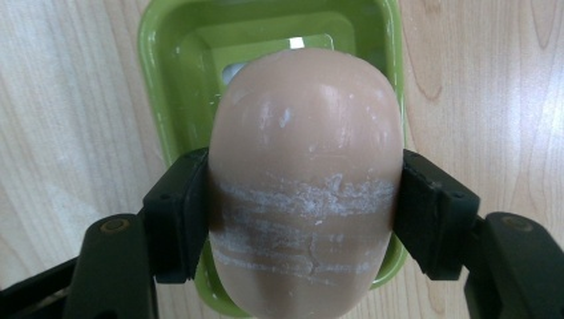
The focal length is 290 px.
1. From the camera's point of view, how much farther is the green soap dish at (x=173, y=40) than the spot at (x=341, y=258)?
0.029 m
2. From where this photo was taken, how far away is the spot at (x=27, y=35)?
0.118 m
3. If I'm looking through this camera, how far away is the spot at (x=41, y=262)?
0.137 m
4. What's the camera's distance to the spot at (x=526, y=27)?
0.145 m
